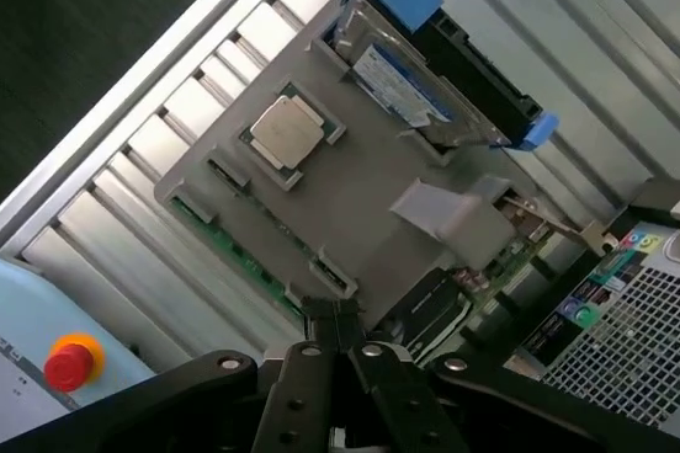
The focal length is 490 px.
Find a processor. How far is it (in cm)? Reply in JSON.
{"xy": [285, 129], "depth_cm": 35.2}
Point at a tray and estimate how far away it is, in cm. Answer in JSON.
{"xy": [350, 219], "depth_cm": 37.0}
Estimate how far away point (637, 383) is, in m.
0.27
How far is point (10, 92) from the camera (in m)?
1.21
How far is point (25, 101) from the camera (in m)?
1.21
